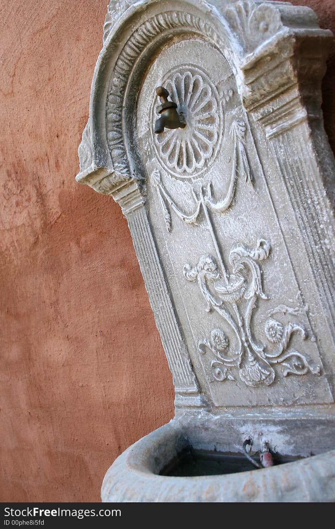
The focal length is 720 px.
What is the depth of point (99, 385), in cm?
172.0
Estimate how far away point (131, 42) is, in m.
1.302
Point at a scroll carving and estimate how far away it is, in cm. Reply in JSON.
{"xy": [242, 321], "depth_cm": 126.1}
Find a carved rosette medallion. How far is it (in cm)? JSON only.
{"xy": [198, 119], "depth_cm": 126.0}
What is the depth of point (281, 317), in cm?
119.5
